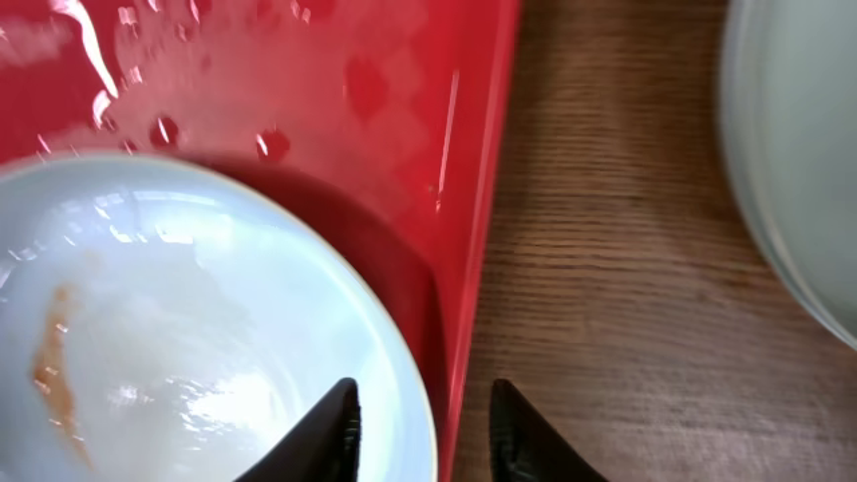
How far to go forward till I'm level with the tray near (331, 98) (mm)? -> 67
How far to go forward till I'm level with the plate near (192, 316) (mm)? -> 51
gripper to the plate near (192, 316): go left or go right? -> left
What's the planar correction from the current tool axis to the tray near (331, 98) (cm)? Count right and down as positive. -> [-3, -6]
